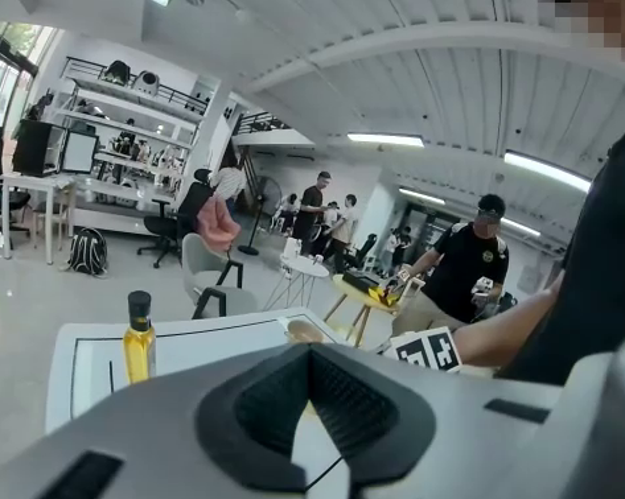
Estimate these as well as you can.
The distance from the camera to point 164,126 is 5.94 meters.
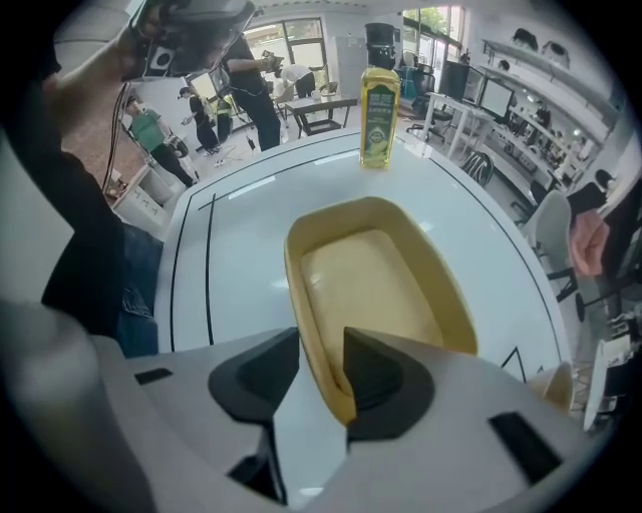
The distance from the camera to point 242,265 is 0.17 meters.
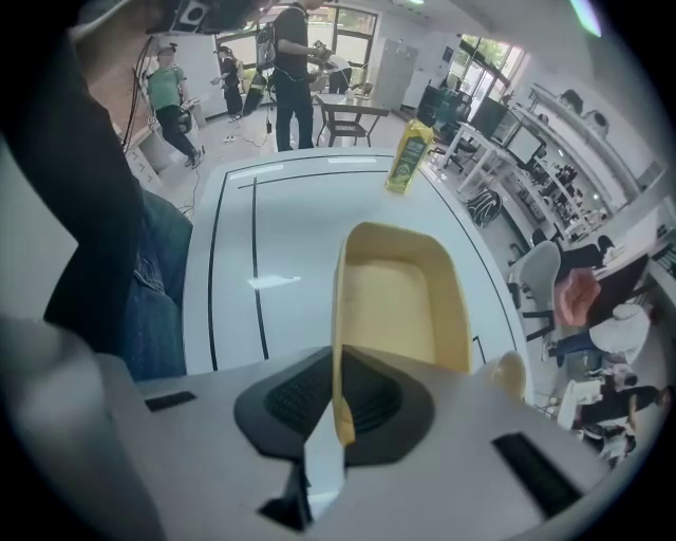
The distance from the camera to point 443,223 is 0.29 meters.
